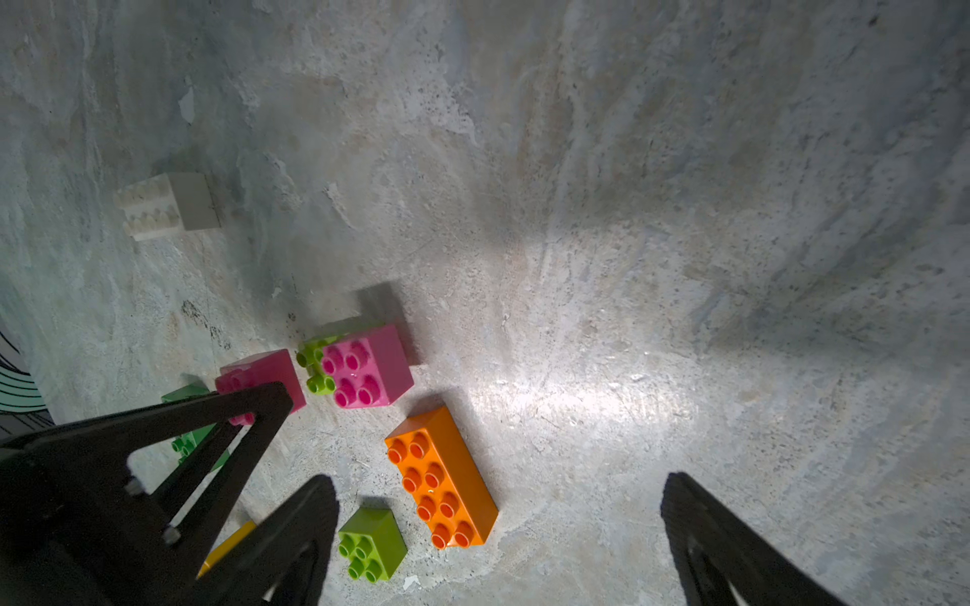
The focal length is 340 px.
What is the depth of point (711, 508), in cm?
7.8
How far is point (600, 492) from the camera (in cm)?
15.9
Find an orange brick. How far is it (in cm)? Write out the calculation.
Pixel: (429, 453)
Opposite edges: (413, 497), (475, 466)
Apparent size = √((475 − 413)² + (497 − 466)²) = 69 px
Physical size ≈ 3.7 cm
Distance = focal length × physical size / apparent size = 340 × 3.7 / 69 = 18.2 cm
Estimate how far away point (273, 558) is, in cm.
7.5
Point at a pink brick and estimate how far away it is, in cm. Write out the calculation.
Pixel: (365, 362)
Opposite edges: (354, 335), (379, 406)
Apparent size = √((379 − 354)² + (406 − 335)²) = 75 px
Physical size ≈ 3.3 cm
Distance = focal length × physical size / apparent size = 340 × 3.3 / 75 = 15.0 cm
